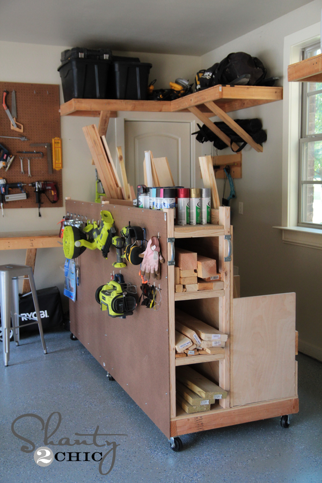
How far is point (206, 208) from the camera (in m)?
2.26
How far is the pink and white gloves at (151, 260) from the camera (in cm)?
212.3
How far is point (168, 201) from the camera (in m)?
2.16
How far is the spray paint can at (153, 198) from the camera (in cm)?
231.1
